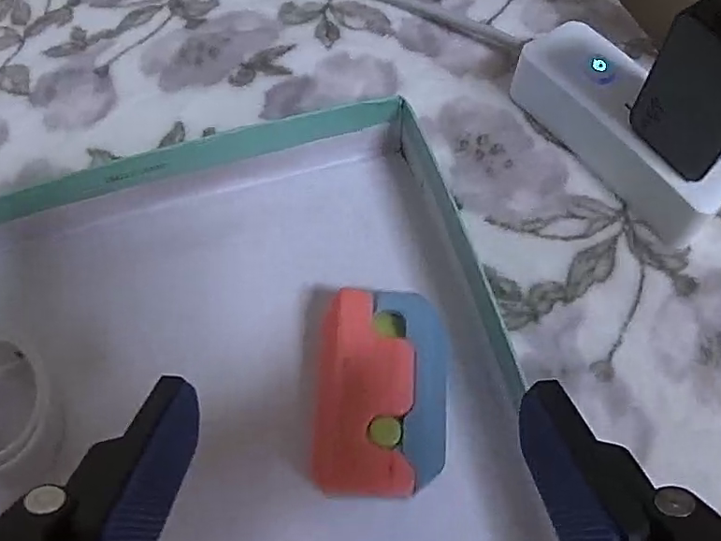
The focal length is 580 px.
**Question:** After mirroring the image left-to-right, would the black charger at (709, 84) sit to the left or right of the shallow teal-rimmed box lid at (176, 159)? Answer in JSON.
**Answer:** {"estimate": "left"}

**Question:** If this photo were rotated 90 degrees clockwise, would the white power strip at (625, 126) be below or above the orange-and-blue block toy at (382, 393)? Answer in JSON.
**Answer:** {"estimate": "below"}

**Question:** If you packed items into a bag while scanning the picture left to right, would the orange-and-blue block toy at (382, 393) go in after the white power strip at (625, 126)? Answer in JSON.
**Answer:** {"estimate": "no"}

**Question:** Cropping away the half of the image without the black charger at (709, 84), which half would be kept, right or left? Answer in JSON.
**Answer:** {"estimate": "right"}

**Question:** If a printed copy of the photo were rotated by 180 degrees twice, where would the shallow teal-rimmed box lid at (176, 159) be, right or left? Answer in JSON.
**Answer:** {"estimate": "left"}

